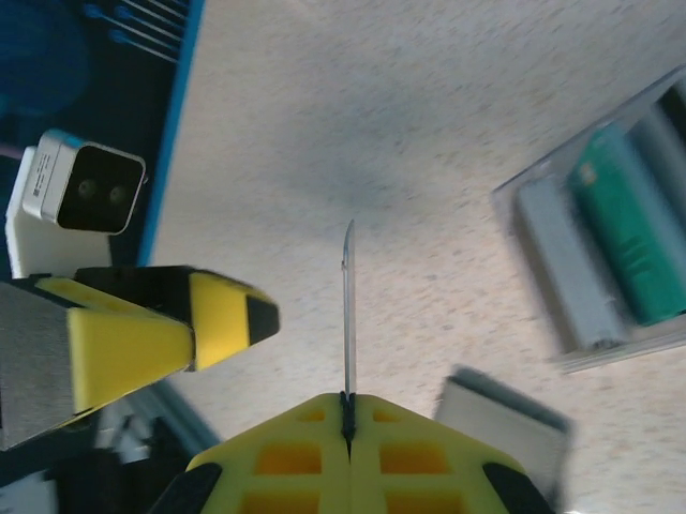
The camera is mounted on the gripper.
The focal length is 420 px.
Query: For the log: distance between the whitish card at 563,278 and the spot at 627,117 in cm? No need to be exact. Answer in JSON.
Result: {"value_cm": 11}
Query: Can you tell how far the whitish card at 563,278 is from the camera in cm? No need to be exact. Answer in JSON.
Result: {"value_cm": 20}
Query: From the spot at 441,110, how far is the spot at 176,105 in cm? No need to be exact. Answer in JSON.
Result: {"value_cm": 54}
Query: Need to know how much deeper the spot at 142,201 is than the spot at 449,276. [cm] No need to be exact. Answer in JSON.
Result: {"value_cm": 43}
Query: Which is the more faraway one, the spot at 26,471 or the spot at 659,318? Answer in JSON.
Result: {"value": "spot at 26,471"}
Query: How far does the camera sit from the spot at 441,110 in cm? No need to be exact. Answer in JSON.
Result: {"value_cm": 32}
